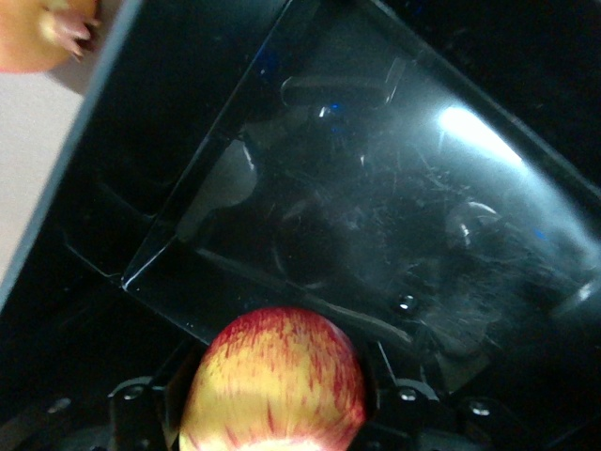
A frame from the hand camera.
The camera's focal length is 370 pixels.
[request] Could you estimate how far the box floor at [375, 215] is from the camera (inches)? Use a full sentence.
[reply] The box floor at [375, 215] has a depth from the camera of 7.9in.
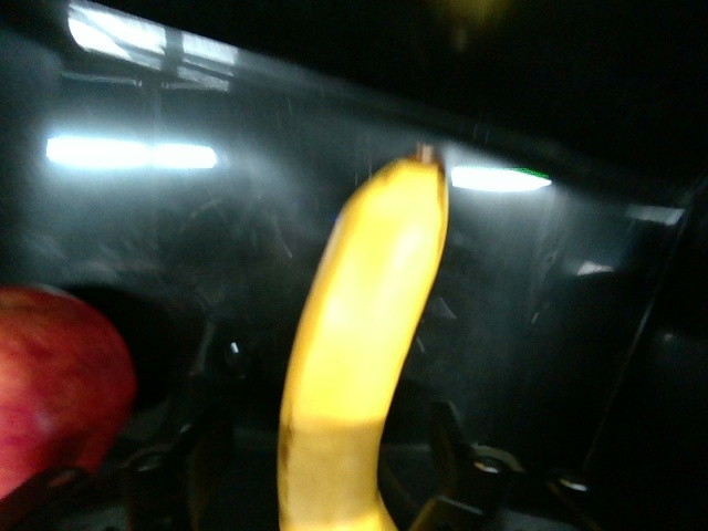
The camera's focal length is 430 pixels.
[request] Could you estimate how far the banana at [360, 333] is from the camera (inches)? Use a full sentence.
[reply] The banana at [360, 333] has a depth from the camera of 4.9in.
